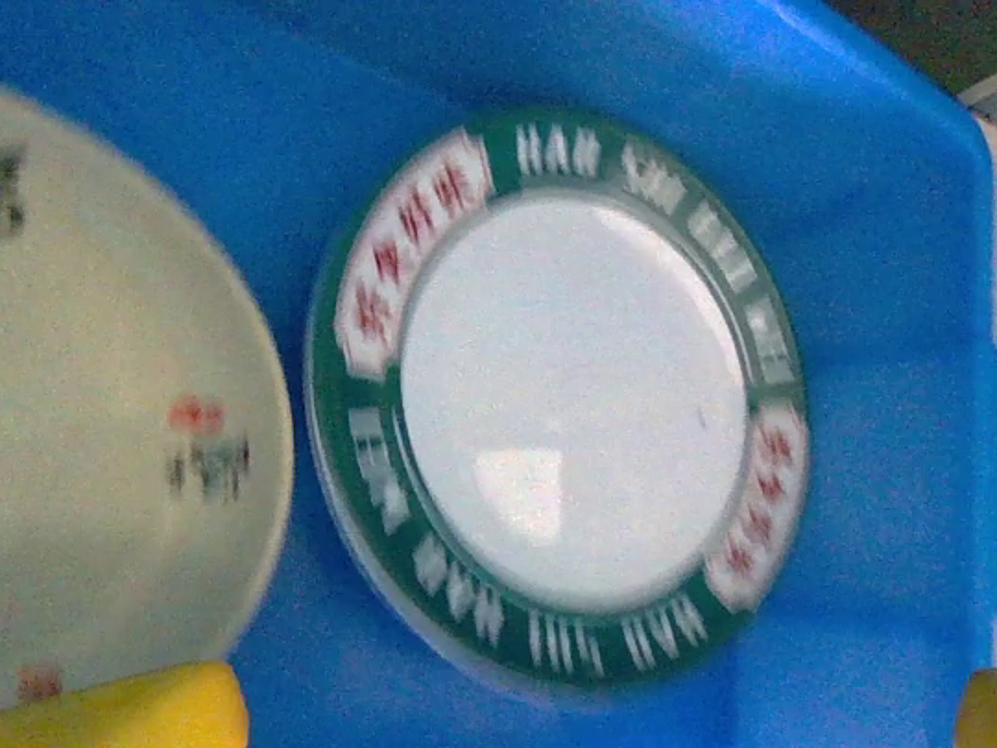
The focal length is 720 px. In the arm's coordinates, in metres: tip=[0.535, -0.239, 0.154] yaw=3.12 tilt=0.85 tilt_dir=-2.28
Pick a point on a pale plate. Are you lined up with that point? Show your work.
Pale plate: pixel (108, 462)
Spot straight below the gripper: (327, 620)
Error right in the picture ≈ -0.055 m
Error up in the picture ≈ 0.040 m
Picture right, in the arm's axes = (cos(yaw), sin(yaw)) = (cos(3.12), sin(3.12)) = (-1.000, 0.022)
Picture up, in the arm's axes = (-sin(yaw), cos(yaw)) = (-0.022, -1.000)
Move = error right × picture right + error up × picture up = -0.055 × (-1.000, 0.022) + 0.040 × (-0.022, -1.000) = (0.054, -0.041) m
Target = tip + move = (0.535, -0.239) + (0.054, -0.041) = (0.589, -0.280) m
Distance to move = √(0.054² + (-0.041)²) = 0.068 m
Lined up (within 0.02 m)? 0.068 ≥ 0.02, so no
